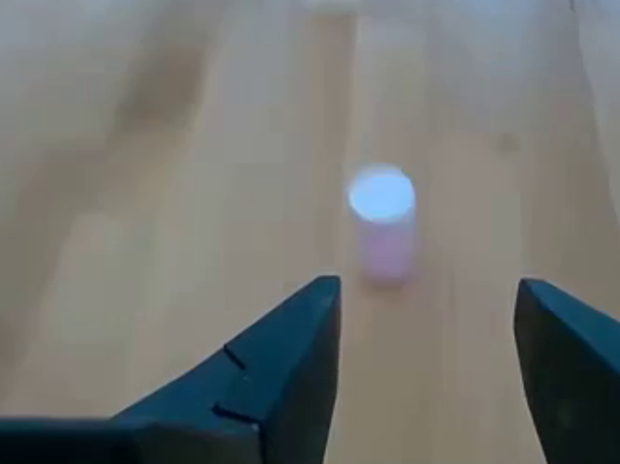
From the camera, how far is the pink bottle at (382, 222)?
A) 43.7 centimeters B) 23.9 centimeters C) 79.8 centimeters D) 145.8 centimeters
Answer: B
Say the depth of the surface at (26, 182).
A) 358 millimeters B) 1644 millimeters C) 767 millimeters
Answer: A
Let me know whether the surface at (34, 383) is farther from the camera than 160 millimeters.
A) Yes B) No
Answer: A
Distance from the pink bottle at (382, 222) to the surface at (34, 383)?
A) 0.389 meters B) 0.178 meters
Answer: B
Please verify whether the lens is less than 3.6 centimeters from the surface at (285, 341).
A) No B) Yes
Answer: A
